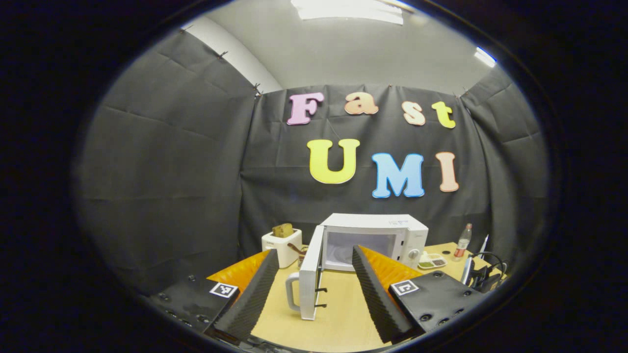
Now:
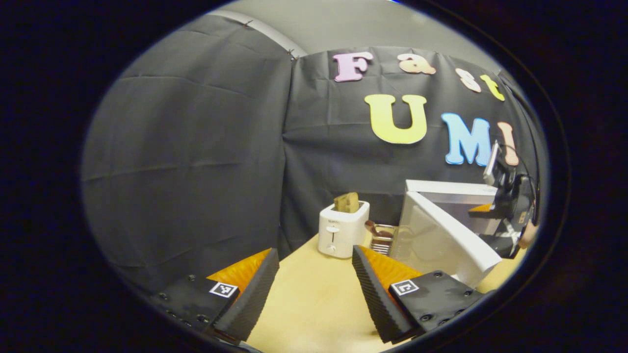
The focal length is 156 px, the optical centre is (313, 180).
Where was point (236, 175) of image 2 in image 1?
[204, 205]
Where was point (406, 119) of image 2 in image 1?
[339, 162]
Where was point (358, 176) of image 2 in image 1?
[298, 209]
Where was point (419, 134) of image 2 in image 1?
[348, 175]
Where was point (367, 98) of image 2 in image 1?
[309, 143]
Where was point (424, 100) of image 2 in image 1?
[357, 143]
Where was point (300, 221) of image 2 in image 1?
[254, 241]
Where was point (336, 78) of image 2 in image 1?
[288, 121]
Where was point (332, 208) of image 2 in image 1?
[271, 234]
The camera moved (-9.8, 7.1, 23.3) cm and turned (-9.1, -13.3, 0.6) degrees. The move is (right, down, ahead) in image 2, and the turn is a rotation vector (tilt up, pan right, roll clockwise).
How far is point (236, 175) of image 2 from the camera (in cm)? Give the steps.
Same point in image 1: (204, 205)
Lens distortion: too large to triangulate
Depth: about 64.7 cm
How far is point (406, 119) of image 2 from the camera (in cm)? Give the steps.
Same point in image 1: (339, 162)
Lens distortion: too large to triangulate
Depth: about 66.6 cm
